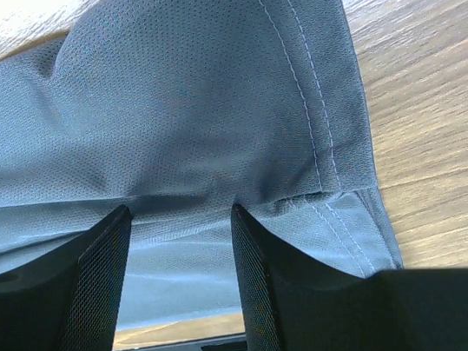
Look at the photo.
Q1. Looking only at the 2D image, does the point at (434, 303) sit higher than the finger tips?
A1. no

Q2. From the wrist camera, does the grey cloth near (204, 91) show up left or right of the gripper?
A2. right

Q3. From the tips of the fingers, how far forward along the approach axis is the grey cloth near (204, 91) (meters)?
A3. 0.020 meters

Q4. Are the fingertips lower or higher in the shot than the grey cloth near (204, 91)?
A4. lower

